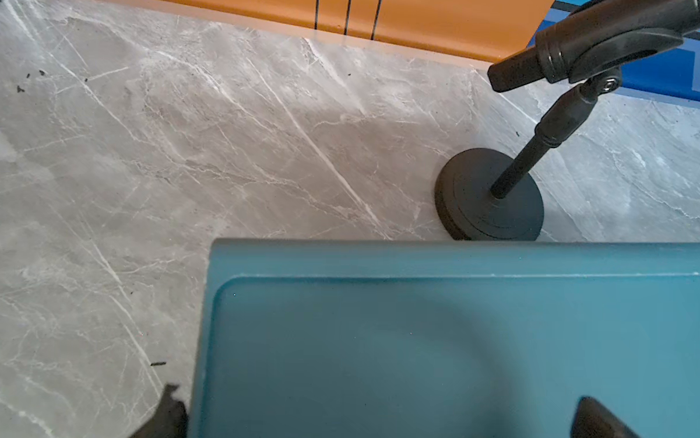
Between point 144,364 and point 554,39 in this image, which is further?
point 144,364

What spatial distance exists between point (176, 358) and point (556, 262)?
278 mm

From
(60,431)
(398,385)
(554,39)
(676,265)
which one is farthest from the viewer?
(60,431)

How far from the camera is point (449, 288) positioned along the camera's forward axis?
0.393ft

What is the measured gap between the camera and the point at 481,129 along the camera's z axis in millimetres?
437

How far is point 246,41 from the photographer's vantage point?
44.0cm

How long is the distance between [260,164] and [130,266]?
131 millimetres

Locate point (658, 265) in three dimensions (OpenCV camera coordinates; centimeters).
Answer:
(10.9, 1.5, 12.9)

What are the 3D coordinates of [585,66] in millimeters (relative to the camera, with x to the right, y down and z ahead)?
(137, -83, 212)

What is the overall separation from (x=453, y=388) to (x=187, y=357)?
254 millimetres

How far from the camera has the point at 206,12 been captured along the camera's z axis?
45.0cm

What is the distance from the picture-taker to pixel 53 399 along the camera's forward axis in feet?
0.948

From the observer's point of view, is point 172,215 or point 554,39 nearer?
point 554,39

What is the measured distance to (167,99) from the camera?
0.396 meters

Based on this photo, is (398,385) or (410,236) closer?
(398,385)

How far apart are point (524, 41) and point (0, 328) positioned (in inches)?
22.85

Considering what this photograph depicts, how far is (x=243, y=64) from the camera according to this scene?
1.400 ft

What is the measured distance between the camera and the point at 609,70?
23.0 centimetres

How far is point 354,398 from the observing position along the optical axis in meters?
0.103

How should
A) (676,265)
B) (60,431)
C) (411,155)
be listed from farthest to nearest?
(411,155) > (60,431) > (676,265)

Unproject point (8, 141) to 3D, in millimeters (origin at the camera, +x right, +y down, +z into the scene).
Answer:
(-287, -63, 358)

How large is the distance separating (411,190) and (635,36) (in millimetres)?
228

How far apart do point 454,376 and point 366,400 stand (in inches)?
1.00
